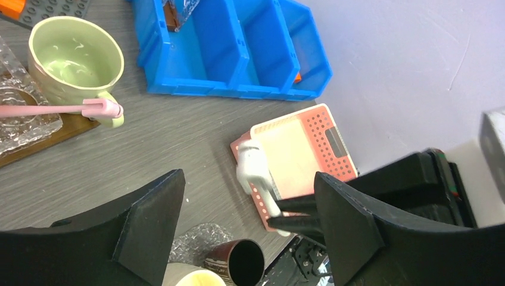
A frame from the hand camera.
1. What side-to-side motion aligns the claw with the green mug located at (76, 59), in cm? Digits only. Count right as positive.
-22.9
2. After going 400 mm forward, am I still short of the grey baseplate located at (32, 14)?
Nope
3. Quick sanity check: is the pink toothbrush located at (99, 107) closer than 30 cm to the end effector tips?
Yep
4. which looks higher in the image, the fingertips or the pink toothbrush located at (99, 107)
The pink toothbrush located at (99, 107)
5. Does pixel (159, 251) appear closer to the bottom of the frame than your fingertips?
Yep
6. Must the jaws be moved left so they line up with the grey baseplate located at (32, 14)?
Yep
